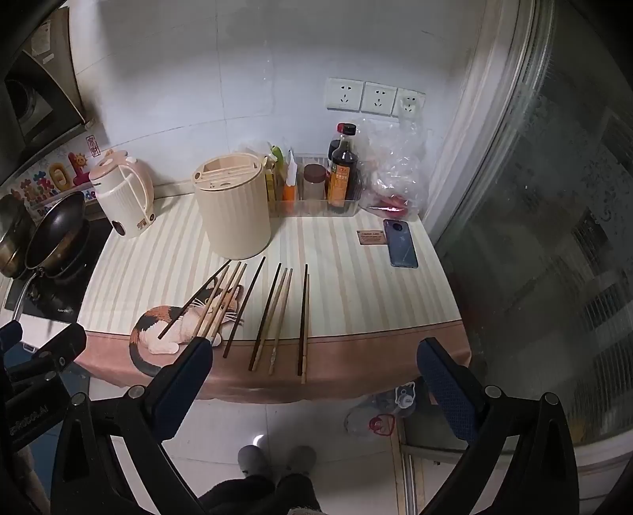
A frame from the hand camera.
I want to know how far the phone at (400, 244) is from the camera. Answer: 60.0 cm
Please report the distance between the lens and the plastic bag at (395, 166). Answer: 54.4 cm
How far is the spot at pixel (194, 455) from where the picture was taken? Answer: 79.3 cm
From this vantage point, how far off is the spot at pixel (333, 120)? Answer: 55.2 cm
how far away is the spot at pixel (262, 79) from the camera in this shot Answer: 43.6 cm
